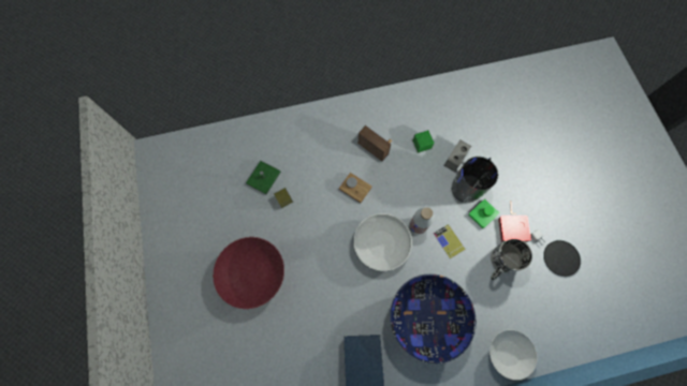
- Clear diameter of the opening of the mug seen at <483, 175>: 0.095 metres
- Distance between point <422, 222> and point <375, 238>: 0.158 metres
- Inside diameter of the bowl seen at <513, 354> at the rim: 0.114 metres
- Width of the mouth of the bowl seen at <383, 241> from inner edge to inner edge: 0.153 metres
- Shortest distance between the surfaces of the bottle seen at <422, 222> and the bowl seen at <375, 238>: 0.013 metres
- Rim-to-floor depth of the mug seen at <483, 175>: 0.124 metres
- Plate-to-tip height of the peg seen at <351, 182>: 0.011 metres
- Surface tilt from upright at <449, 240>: 90°
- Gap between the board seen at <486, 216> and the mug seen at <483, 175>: 0.011 metres
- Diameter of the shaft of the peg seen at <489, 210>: 0.027 metres
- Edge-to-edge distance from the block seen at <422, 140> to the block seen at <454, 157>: 0.056 metres
